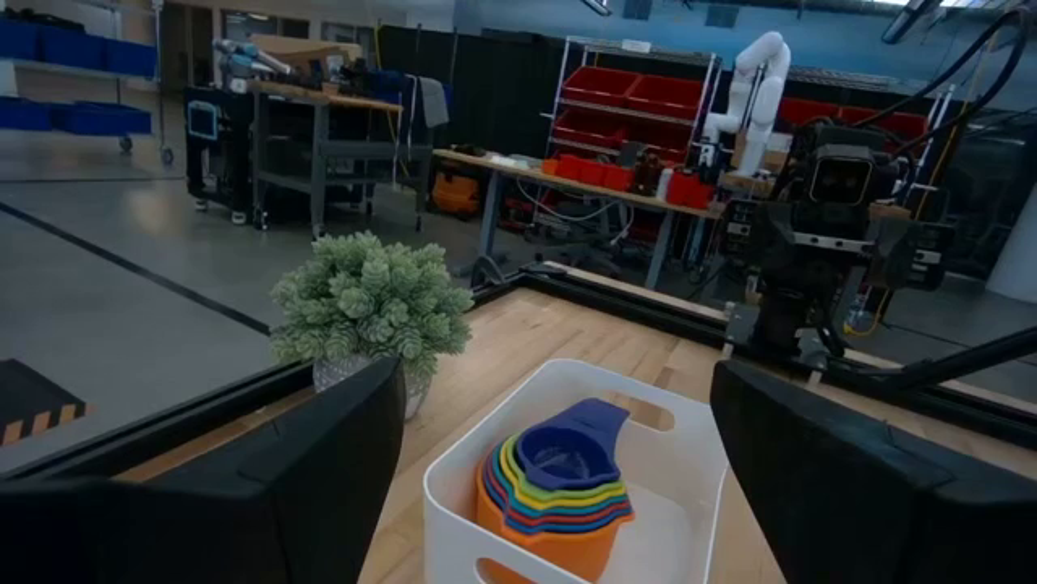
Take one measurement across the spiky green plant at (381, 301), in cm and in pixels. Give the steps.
Real size ≈ 13.8 cm
Edges: (272, 291), (466, 310)
Apparent size = √((466 - 272)² + (310 - 291)²) = 195 px
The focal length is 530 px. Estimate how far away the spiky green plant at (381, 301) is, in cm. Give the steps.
Distance from the camera = focal length × real size / apparent size = 530 × 13.8 / 195 = 37.5 cm
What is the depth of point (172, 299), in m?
2.338
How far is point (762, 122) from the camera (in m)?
2.180
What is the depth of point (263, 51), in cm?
344.8
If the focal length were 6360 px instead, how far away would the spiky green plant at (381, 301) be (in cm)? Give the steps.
Distance from the camera = focal length × real size / apparent size = 6360 × 13.8 / 195 = 450.1 cm
